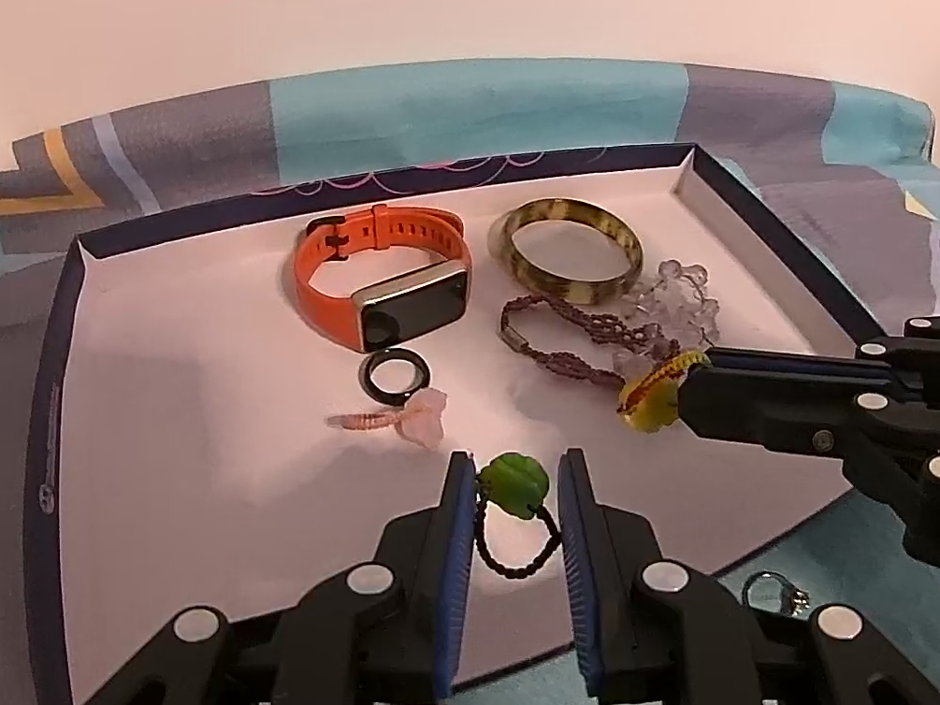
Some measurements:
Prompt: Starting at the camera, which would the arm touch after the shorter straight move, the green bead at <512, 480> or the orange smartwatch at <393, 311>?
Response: The green bead.

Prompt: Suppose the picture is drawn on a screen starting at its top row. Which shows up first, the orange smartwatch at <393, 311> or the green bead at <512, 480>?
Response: The orange smartwatch.

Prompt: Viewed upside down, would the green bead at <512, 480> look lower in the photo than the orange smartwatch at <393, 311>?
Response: No.

